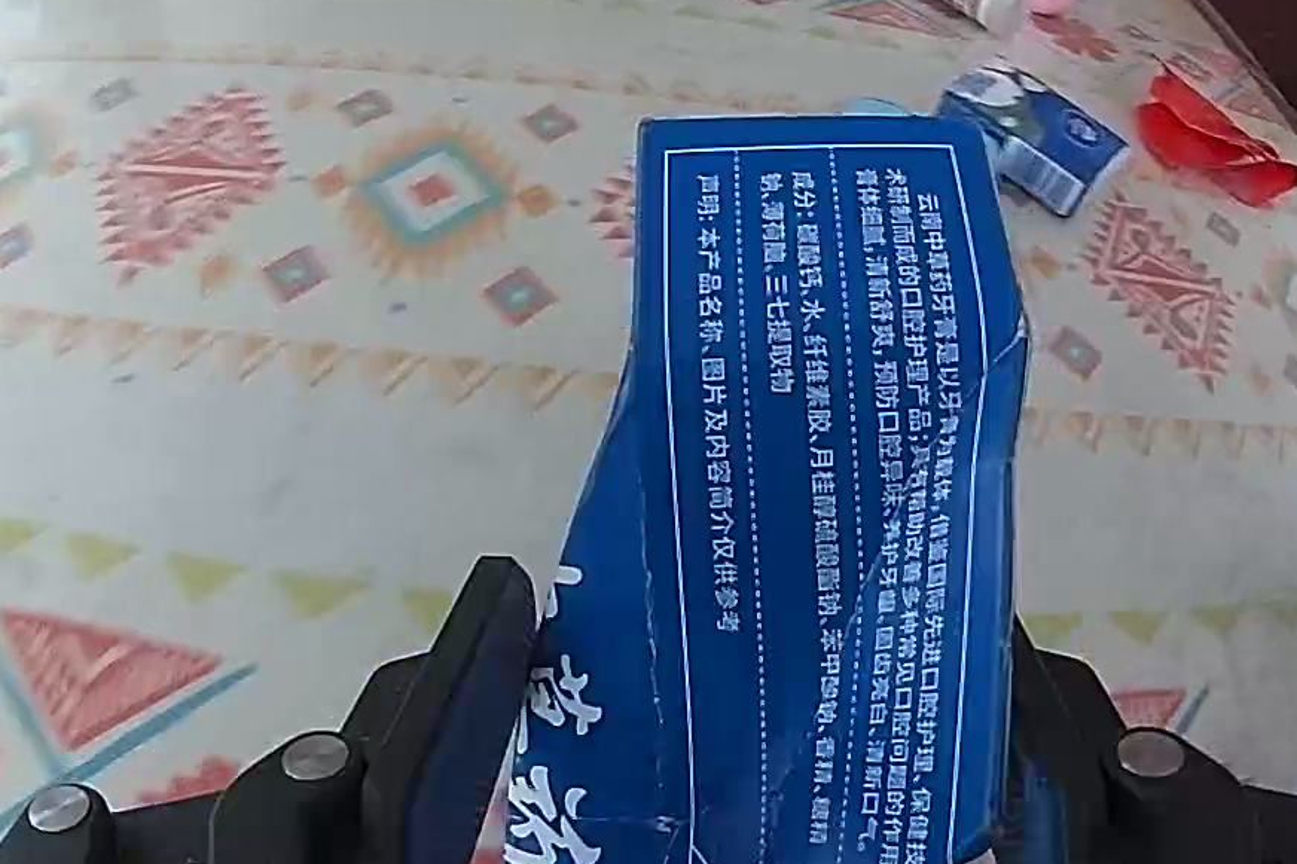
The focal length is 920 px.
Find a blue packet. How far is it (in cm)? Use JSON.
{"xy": [766, 716], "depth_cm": 8.8}
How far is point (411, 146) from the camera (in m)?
0.308
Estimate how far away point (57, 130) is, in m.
0.281
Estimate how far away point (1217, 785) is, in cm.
6.6
